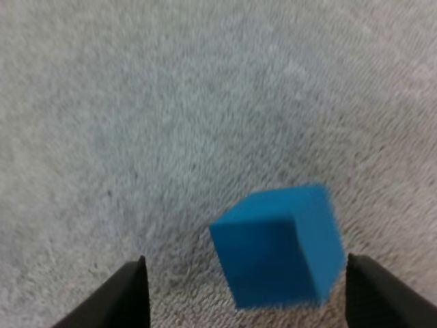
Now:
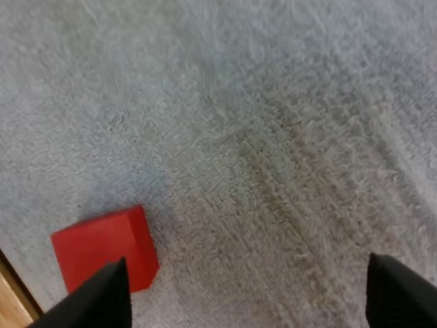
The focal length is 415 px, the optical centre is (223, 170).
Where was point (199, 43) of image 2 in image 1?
out of view
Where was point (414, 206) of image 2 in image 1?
out of view
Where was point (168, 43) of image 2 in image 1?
out of view
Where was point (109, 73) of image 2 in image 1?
out of view
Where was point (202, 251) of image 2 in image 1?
out of view
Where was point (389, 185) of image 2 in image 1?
out of view
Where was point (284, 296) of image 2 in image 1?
out of view
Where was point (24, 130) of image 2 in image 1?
out of view
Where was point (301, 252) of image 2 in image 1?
out of view
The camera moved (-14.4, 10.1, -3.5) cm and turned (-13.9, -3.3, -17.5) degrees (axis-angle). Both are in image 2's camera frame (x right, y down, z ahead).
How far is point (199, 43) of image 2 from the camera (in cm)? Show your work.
Same point in image 1: out of view, so can't triangulate
Depth by eye ≈ 24.2 cm
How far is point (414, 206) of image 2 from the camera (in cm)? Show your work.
Same point in image 1: out of view, so can't triangulate
Depth by eye ≈ 24.9 cm
